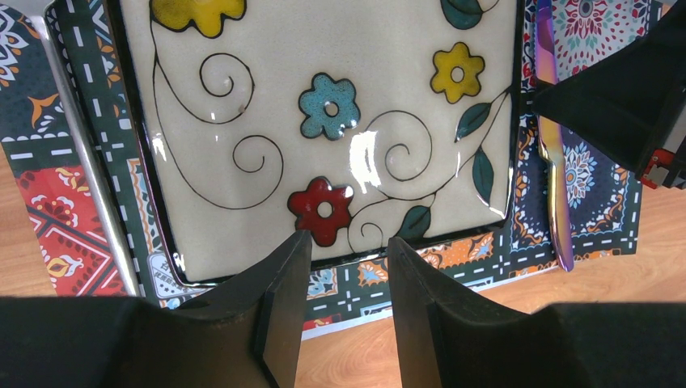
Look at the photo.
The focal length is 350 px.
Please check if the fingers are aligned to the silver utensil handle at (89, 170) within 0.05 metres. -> no
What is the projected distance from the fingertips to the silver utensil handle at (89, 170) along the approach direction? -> roughly 3.5 centimetres
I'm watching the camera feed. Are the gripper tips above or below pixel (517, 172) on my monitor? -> below
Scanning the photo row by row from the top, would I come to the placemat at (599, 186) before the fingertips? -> yes
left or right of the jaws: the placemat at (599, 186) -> right
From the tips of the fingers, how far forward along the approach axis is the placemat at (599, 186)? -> roughly 10.2 centimetres
